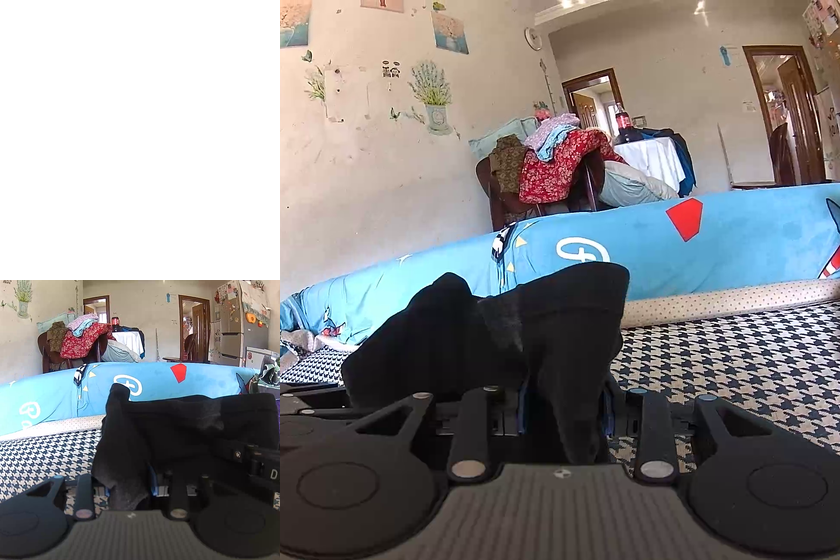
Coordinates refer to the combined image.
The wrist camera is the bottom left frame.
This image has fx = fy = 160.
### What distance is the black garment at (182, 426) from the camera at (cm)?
About 15.4 centimeters.

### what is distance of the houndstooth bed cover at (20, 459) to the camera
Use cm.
About 33.1 centimeters.

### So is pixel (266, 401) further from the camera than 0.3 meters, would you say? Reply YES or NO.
NO.

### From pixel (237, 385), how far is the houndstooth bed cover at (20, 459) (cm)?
About 79.1 centimeters.

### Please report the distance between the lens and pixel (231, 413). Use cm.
About 13.5 centimeters.

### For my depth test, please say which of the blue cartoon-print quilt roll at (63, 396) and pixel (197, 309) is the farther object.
Pixel (197, 309).

